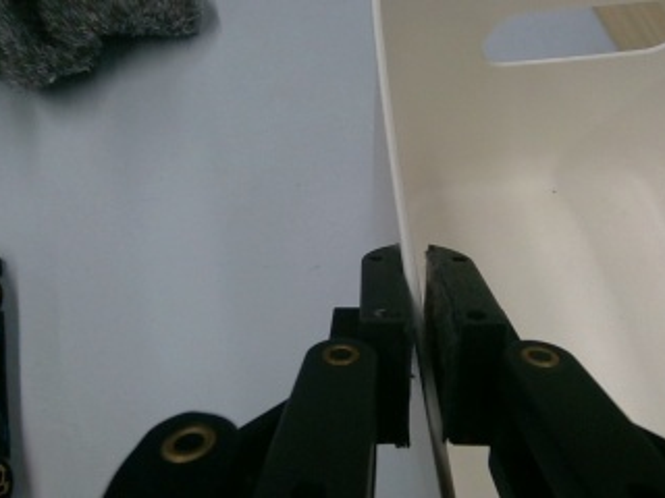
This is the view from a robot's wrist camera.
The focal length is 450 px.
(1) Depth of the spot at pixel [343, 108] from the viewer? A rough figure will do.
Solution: 276 mm.
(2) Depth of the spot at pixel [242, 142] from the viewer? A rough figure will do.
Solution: 271 mm.
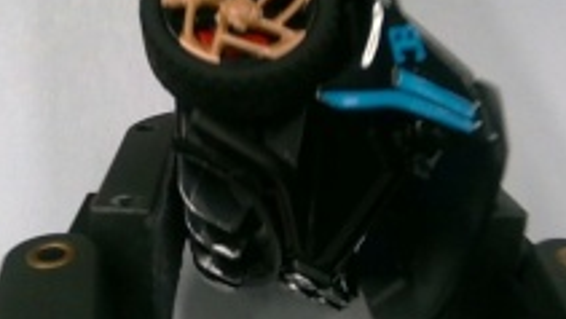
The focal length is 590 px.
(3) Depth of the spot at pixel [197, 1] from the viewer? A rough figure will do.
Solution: 59 mm.
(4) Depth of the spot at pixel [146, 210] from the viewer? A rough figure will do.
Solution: 70 mm.
